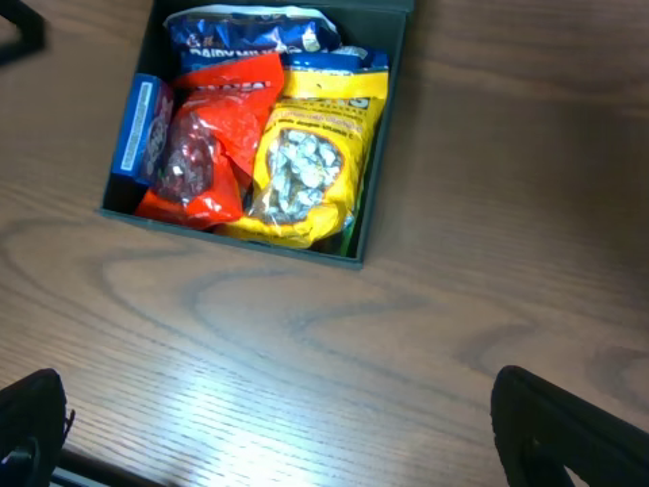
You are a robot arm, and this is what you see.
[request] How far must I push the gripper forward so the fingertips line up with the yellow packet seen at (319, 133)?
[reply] 0.252 m
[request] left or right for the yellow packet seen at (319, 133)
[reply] right
